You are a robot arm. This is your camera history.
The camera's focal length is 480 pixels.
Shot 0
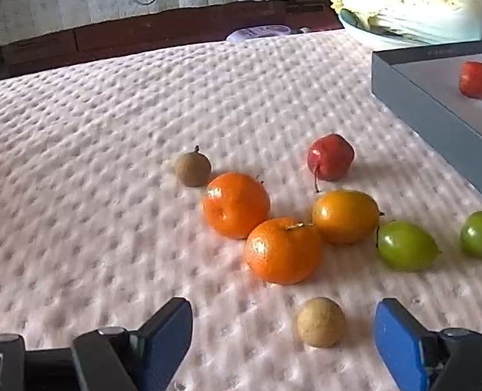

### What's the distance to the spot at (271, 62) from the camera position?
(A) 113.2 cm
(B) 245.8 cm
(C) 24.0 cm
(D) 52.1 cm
D

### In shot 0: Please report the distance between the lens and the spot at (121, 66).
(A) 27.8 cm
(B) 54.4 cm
B

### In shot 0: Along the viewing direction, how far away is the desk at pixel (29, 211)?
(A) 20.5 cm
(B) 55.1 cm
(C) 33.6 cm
C

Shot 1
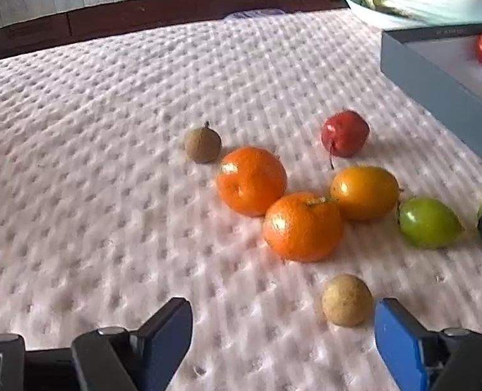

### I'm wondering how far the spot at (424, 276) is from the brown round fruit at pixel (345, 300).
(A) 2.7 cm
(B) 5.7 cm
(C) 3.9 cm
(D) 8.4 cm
B

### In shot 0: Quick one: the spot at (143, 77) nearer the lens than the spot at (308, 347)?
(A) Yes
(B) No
B

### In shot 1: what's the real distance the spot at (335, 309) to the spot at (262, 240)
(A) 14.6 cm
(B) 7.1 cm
B

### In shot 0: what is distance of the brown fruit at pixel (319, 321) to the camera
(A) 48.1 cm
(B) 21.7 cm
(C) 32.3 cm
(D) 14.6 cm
B

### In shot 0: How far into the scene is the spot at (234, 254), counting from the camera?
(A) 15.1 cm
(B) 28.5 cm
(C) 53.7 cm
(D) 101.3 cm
B

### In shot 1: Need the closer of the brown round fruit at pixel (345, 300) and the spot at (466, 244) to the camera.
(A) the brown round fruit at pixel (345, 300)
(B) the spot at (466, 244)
A

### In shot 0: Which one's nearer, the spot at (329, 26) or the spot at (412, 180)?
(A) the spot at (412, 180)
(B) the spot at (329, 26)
A

